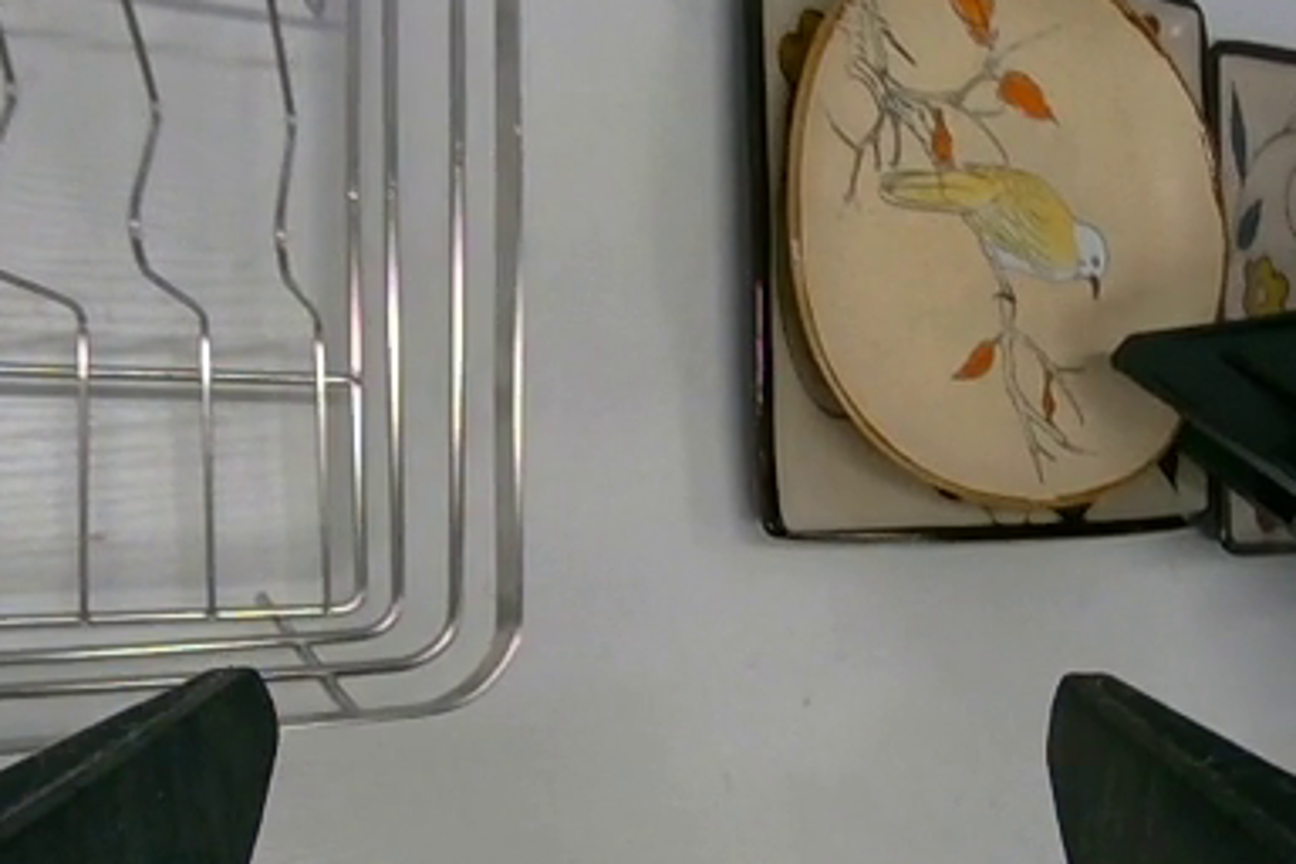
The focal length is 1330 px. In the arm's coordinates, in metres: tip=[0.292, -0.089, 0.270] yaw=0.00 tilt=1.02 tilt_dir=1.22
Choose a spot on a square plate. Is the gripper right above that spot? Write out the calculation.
Square plate: at (808, 491)
Where the gripper would land: (249, 633)
Gap right in the picture ≈ 0.170 m
Gap up in the picture ≈ 0.046 m
Picture right, in the arm's axes = (cos(yaw), sin(yaw)) = (cos(0.00), sin(0.00)) = (1.000, 0.000)
Picture up, in the arm's axes = (-sin(yaw), cos(yaw)) = (0.000, 1.000)
Move = gap right × picture right + gap up × picture up = 0.170 × (1.000, 0.000) + 0.046 × (0.000, 1.000) = (0.170, 0.046) m
Target = tip + move = (0.292, -0.089) + (0.170, 0.046) = (0.462, -0.043) m
Distance to move = √(0.170² + 0.046²) = 0.176 m
Lined up (within 0.02 m)? 0.176 ≥ 0.02, so no
